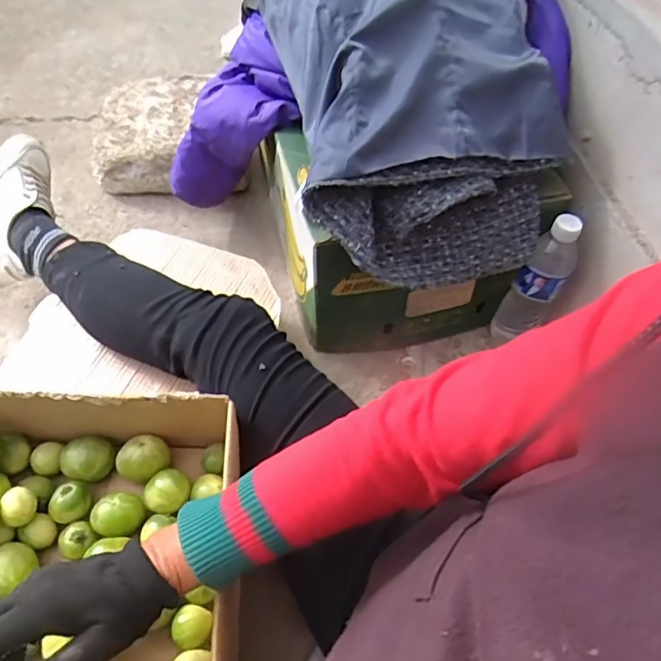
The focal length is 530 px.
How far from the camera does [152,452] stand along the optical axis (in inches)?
20.52

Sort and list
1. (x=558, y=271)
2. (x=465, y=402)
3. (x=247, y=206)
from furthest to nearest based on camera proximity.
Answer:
(x=247, y=206) > (x=558, y=271) > (x=465, y=402)

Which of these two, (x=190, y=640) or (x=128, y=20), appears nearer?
(x=190, y=640)

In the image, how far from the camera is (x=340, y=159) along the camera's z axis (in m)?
0.538

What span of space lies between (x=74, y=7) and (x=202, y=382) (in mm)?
1347

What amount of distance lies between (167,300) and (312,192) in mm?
212

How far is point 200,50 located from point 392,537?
1.234m

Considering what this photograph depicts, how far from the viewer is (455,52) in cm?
58.4

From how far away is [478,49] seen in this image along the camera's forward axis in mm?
593

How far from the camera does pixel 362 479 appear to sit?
36.9 centimetres

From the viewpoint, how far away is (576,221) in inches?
24.69

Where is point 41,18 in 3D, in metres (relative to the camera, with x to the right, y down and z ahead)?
(-0.744, -0.803, 1.363)

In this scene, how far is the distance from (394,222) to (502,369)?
30.8cm

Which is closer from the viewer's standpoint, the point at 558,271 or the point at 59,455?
the point at 59,455

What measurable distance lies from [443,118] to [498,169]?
0.282 ft

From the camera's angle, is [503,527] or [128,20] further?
[128,20]

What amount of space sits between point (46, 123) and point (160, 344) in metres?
0.783

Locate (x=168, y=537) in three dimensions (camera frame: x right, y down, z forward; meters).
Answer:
(-0.119, 0.152, 0.389)

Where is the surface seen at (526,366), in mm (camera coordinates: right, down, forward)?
(111, 21, 301)

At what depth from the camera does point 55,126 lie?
43.04 inches

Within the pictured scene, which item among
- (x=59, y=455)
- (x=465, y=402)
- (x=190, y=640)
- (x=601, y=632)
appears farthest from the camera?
(x=59, y=455)

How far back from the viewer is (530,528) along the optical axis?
9.41 inches

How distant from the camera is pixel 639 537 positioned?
193 millimetres
